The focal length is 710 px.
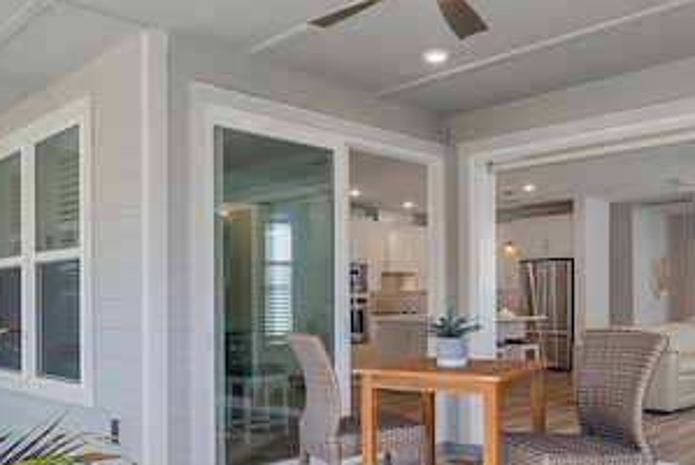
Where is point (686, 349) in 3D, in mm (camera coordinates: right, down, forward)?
(3587, 1259, 7425)

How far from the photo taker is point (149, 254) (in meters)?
3.65

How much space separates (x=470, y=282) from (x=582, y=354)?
2421mm

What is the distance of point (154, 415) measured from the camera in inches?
139

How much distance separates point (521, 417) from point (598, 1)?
4.11m

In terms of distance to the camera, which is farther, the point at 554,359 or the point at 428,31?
the point at 554,359

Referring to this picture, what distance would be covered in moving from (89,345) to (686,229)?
10452 mm

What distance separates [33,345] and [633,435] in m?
3.83

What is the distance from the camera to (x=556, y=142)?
486 cm

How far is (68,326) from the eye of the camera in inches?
172

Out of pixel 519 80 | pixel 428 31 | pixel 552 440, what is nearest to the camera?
pixel 552 440

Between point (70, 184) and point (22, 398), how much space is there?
156 centimetres

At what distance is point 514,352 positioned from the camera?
30.0 ft

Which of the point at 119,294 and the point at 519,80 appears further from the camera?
the point at 519,80

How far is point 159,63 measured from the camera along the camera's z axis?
12.4 ft

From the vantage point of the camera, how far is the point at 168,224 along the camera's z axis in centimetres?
373

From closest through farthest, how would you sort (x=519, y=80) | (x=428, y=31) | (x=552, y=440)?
(x=552, y=440)
(x=428, y=31)
(x=519, y=80)

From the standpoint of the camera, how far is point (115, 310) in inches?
153

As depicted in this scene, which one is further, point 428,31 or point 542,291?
point 542,291

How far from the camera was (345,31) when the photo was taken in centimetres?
383

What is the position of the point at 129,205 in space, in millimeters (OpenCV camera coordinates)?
(-1167, -130, 3822)

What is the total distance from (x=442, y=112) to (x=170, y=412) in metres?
3.04

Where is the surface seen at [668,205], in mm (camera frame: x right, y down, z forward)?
(4958, -373, 11100)
